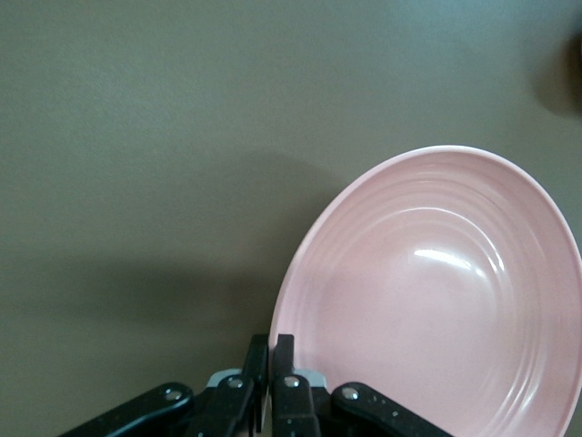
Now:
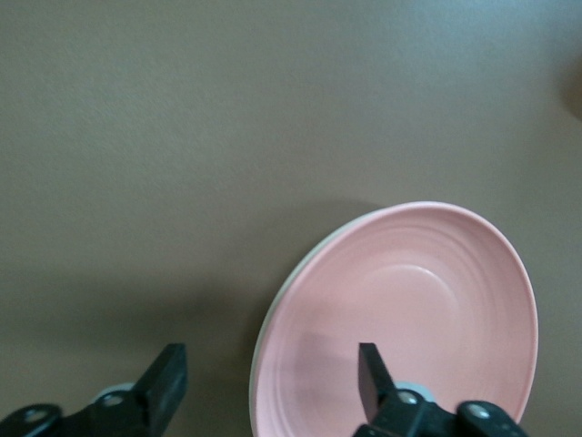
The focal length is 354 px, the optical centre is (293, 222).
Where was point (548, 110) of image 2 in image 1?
[523, 105]
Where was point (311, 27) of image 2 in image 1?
[304, 48]
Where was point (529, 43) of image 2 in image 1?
[504, 44]
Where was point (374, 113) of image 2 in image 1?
[363, 121]
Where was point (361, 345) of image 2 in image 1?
on the gripper
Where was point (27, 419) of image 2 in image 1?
on the gripper
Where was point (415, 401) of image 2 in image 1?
on the gripper
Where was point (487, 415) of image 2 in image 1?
on the gripper
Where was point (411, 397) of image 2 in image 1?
on the gripper
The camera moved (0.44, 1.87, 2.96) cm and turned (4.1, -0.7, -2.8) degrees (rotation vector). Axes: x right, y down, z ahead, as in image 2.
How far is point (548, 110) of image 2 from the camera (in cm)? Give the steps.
In image 1: (523, 105)
Lens distortion: small
Without the rotation = (523, 105) rotated by (-4.1, 0.7, 2.8) degrees = (529, 143)
Disparity in y = 143 - 110 = 33 px
Pixels from centre = 143 - 222 = -79 px
Depth = (focal length × move down - pixels from centre × move ahead) / disparity = (354 × 1.87 - (-79) × 2.96) / 33 = (661.98 - (-233.84)) / 33 = 895.82 / 33 = 27.1 cm
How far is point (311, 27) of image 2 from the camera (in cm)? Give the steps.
In image 1: (304, 48)
Lens distortion: small
Without the rotation = (304, 48) rotated by (-4.1, 0.7, 2.8) degrees = (316, 79)
Disparity in y = 79 - 27 = 52 px
Pixels from centre = 79 - 222 = -143 px
Depth = (focal length × move down - pixels from centre × move ahead) / disparity = (354 × 1.87 - (-143) × 2.96) / 52 = (661.98 - (-423.28)) / 52 = 1085.26 / 52 = 20.9 cm
